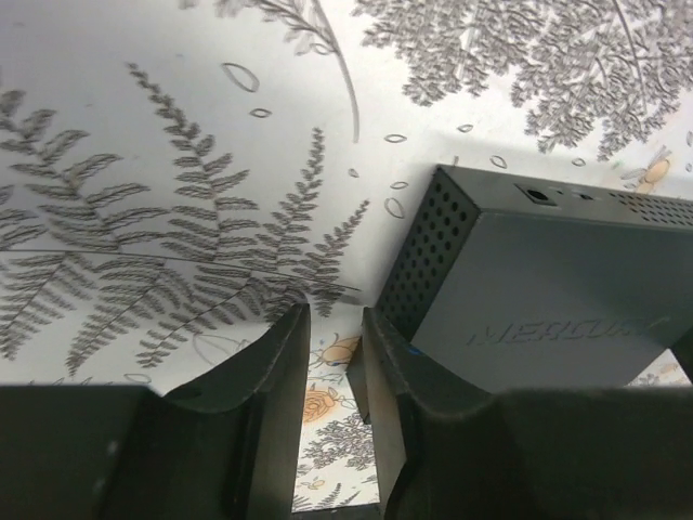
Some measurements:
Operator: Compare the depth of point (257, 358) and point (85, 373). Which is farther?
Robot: Depth comparison of point (257, 358) and point (85, 373): the farther is point (85, 373).
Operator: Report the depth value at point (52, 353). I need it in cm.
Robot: The range from the camera to point (52, 353) is 12.9cm.
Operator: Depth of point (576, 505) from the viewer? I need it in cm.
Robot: Seen from the camera, point (576, 505) lies at a depth of 2.8cm.
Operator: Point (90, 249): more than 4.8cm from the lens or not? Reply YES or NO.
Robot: YES
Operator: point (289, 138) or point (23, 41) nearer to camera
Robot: Comparing point (289, 138) with point (23, 41), the nearer to the camera is point (23, 41).
